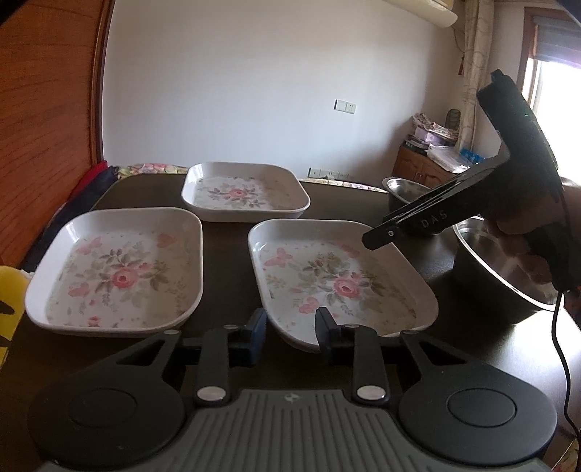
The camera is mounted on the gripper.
Pixel [368, 130] or pixel [356, 64]: which one is nearer the camera?
Answer:
pixel [356, 64]
Pixel [369, 83] or pixel [454, 337]: which one is nearer the camera?
Answer:
pixel [454, 337]
What's the range from the camera to pixel [311, 155]? No need to be exact.
Answer:
2.0 m
